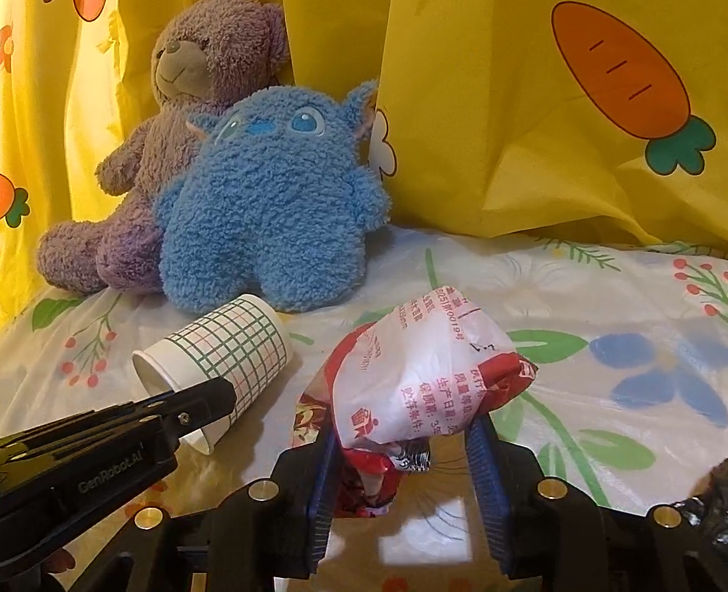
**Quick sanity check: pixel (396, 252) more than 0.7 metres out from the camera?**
No.

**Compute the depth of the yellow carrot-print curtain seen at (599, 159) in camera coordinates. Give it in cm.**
26.6 centimetres.

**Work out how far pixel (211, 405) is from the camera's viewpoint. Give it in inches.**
6.3 inches.

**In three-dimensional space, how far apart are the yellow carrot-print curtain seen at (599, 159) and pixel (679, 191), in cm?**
7.5 centimetres.

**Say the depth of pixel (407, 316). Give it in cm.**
11.5 centimetres.

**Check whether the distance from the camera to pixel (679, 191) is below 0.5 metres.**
Yes.

